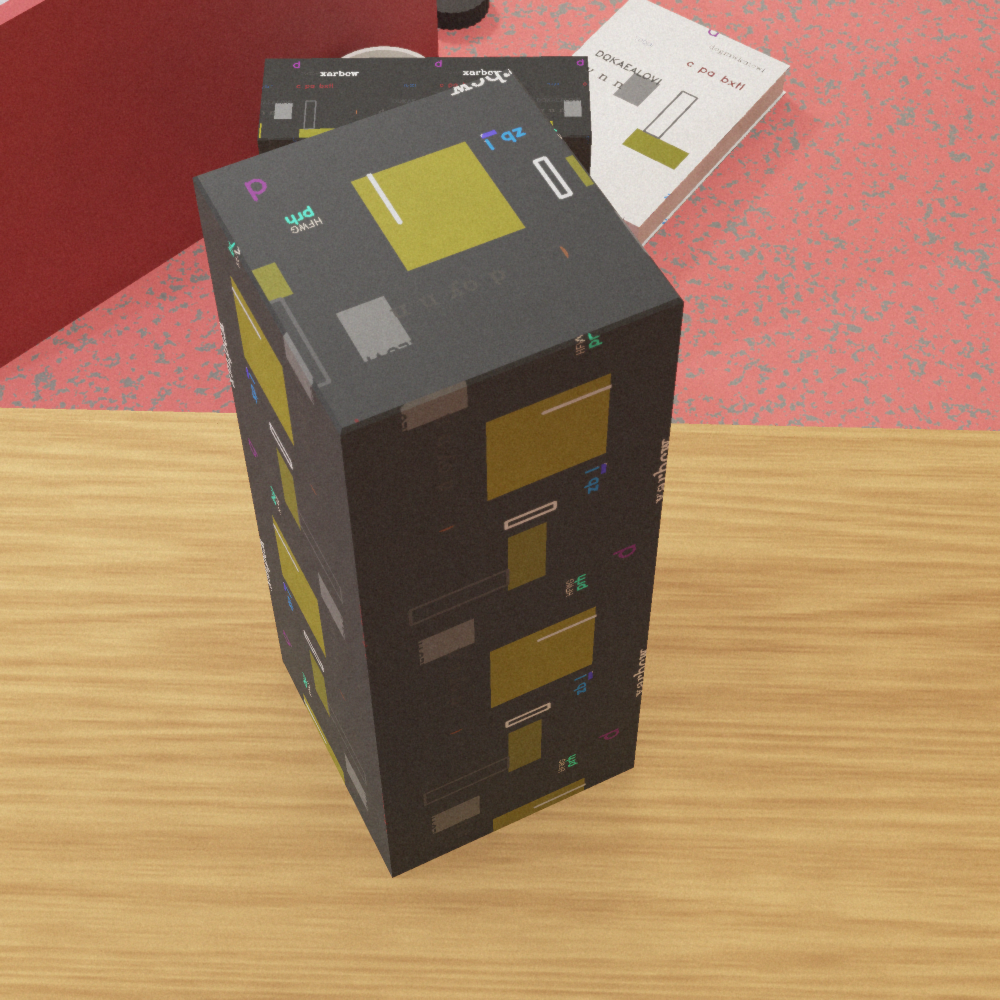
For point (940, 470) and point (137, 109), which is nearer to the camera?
point (940, 470)

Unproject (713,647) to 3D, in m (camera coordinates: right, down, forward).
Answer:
(0.059, 0.041, 0.528)

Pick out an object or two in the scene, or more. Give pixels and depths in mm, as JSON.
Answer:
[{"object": "box", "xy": [449, 452], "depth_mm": 359}]

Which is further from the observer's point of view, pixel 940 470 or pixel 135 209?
pixel 135 209

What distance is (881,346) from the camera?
1.122 metres

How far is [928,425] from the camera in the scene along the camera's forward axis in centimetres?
108.8

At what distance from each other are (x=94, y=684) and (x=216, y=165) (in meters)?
0.673

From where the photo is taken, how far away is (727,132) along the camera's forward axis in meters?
1.195

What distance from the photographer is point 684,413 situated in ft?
3.588

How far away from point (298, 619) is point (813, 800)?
143 mm

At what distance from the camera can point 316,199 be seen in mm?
372

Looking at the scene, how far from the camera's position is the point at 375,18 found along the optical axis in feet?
3.829

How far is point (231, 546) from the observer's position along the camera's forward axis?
0.549 meters

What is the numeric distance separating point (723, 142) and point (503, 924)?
0.805 meters

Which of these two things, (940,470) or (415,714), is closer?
(415,714)

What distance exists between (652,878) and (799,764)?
2.04 inches

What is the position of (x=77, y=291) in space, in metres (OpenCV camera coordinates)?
(-0.247, -0.122, 1.124)

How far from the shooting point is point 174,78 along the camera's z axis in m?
1.074
